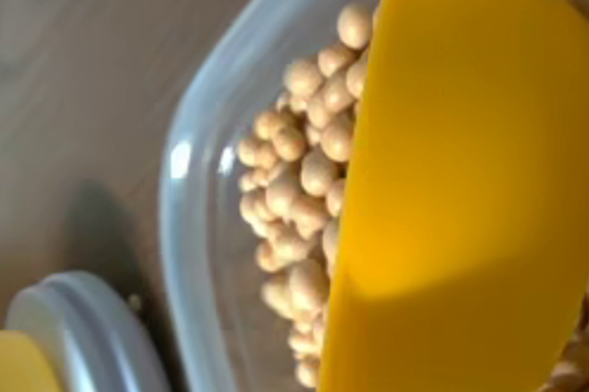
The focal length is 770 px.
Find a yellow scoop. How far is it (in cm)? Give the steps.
Position in the image: (478, 160)
Opposite edges: (327, 313), (558, 353)
Span in the image = √((558 − 327)² + (353 − 313)²) = 234 px
Actual span ≈ 3.0 cm
Depth = focal length × actual span ÷ span in the image = 770 × 3.0 ÷ 234 = 9.9 cm
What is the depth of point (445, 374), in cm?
9.7
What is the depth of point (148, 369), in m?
0.325
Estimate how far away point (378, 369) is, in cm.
9.6
